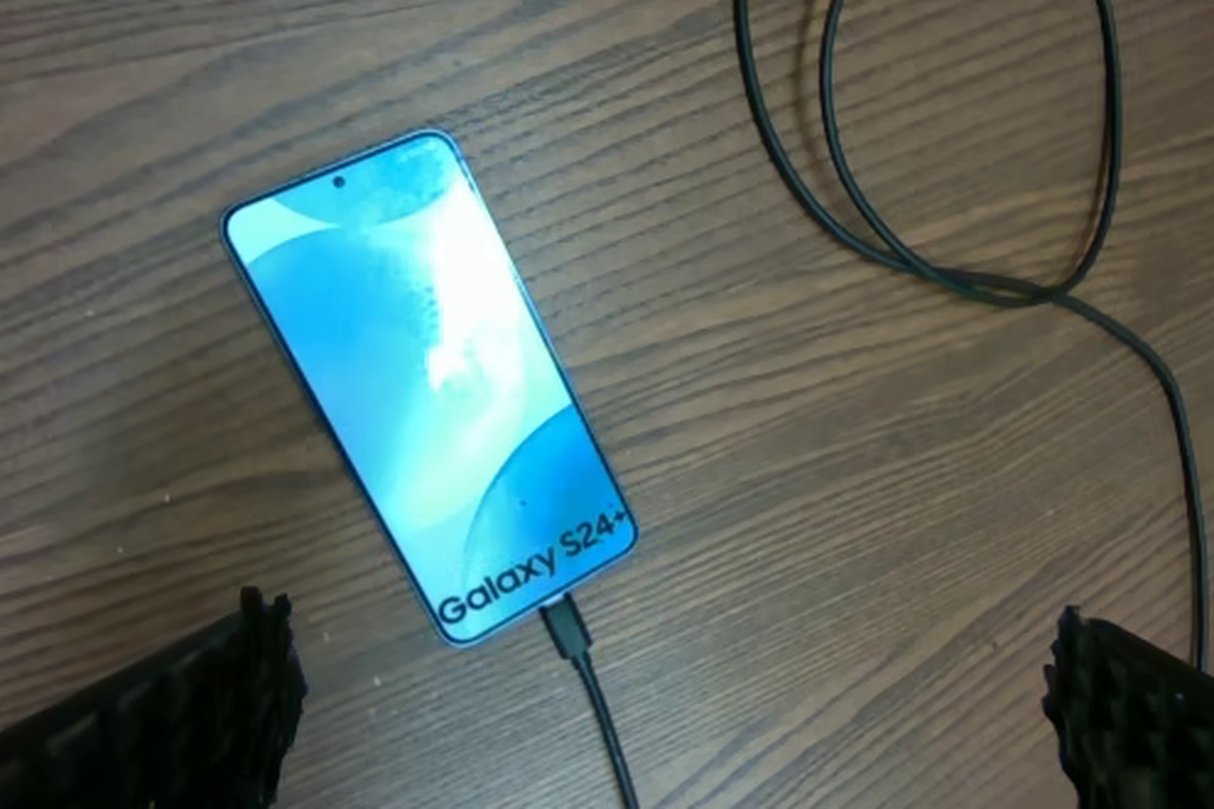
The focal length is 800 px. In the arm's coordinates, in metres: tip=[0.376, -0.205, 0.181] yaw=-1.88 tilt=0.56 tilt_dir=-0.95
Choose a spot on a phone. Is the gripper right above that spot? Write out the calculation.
Phone: at (371, 258)
Going straight down, the gripper lands at: (488, 459)
Offset right in the picture ≈ -0.036 m
Offset up in the picture ≈ 0.065 m
Picture right, in the arm's axes = (cos(yaw), sin(yaw)) = (cos(-1.88), sin(-1.88)) = (-0.304, -0.953)
Picture up, in the arm's axes = (-sin(yaw), cos(yaw)) = (0.953, -0.304)
Move = offset right · picture right + offset up · picture up = -0.036 · (-0.304, -0.953) + 0.065 · (0.953, -0.304) = (0.073, 0.015) m
New position = tip + move = (0.376, -0.205) + (0.073, 0.015) = (0.449, -0.190) m
Distance to move = √(0.073² + 0.015²) = 0.075 m
Lined up (within 0.02 m)? 0.075 ≥ 0.02, so no
